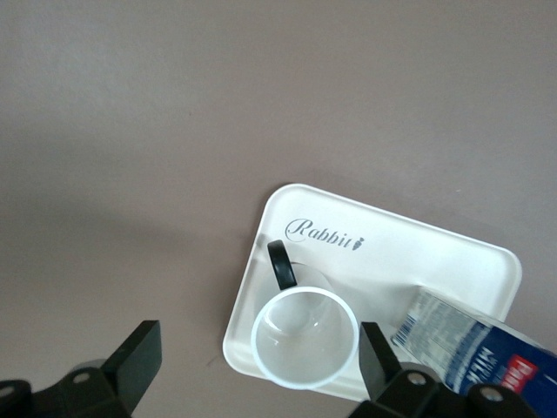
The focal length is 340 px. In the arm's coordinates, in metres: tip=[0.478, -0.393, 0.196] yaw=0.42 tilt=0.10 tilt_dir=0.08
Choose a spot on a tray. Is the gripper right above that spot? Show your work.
Tray: pixel (376, 254)
Going straight down, the gripper lands at: (254, 249)
Gap right in the picture ≈ 0.137 m
Gap up in the picture ≈ -0.013 m
Picture right, in the arm's axes = (cos(yaw), sin(yaw)) = (cos(0.42), sin(0.42)) = (0.913, 0.408)
Picture up, in the arm's axes = (-sin(yaw), cos(yaw)) = (-0.408, 0.913)
Move = gap right × picture right + gap up × picture up = 0.137 × (0.913, 0.408) + (-0.013) × (-0.408, 0.913) = (0.130, 0.044) m
Target = tip + move = (0.478, -0.393) + (0.130, 0.044) = (0.608, -0.349) m
Length of the move = √(0.130² + 0.044²) = 0.137 m
Lined up (within 0.02 m)? 0.137 ≥ 0.02, so no
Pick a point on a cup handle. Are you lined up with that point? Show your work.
Cup handle: pixel (277, 252)
Going straight down, the gripper lands at: (254, 249)
Gap right in the picture ≈ 0.019 m
Gap up in the picture ≈ 0.009 m
Picture right, in the arm's axes = (cos(yaw), sin(yaw)) = (cos(0.42), sin(0.42)) = (0.913, 0.408)
Picture up, in the arm's axes = (-sin(yaw), cos(yaw)) = (-0.408, 0.913)
Move = gap right × picture right + gap up × picture up = 0.019 × (0.913, 0.408) + 0.009 × (-0.408, 0.913) = (0.014, 0.016) m
Target = tip + move = (0.478, -0.393) + (0.014, 0.016) = (0.492, -0.377) m
Length of the move = √(0.014² + 0.016²) = 0.021 m
Lined up (within 0.02 m)? 0.021 ≥ 0.02, so no
